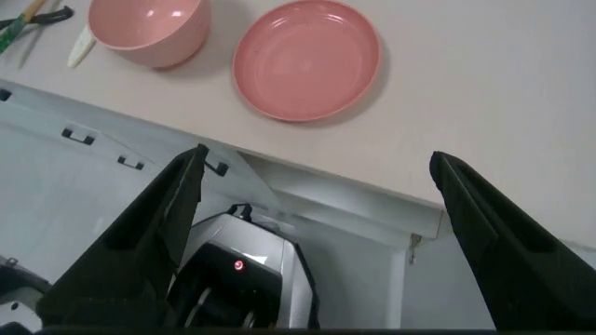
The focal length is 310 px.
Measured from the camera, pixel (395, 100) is 0.353 meters away.
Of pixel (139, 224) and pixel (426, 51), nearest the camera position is pixel (139, 224).
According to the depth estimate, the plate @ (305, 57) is 0.385 meters from the camera.
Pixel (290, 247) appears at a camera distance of 1.052 meters.
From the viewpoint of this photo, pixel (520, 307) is 0.074 meters away.
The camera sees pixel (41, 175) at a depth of 1.368 meters.
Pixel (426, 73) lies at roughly 0.362 meters from the camera.
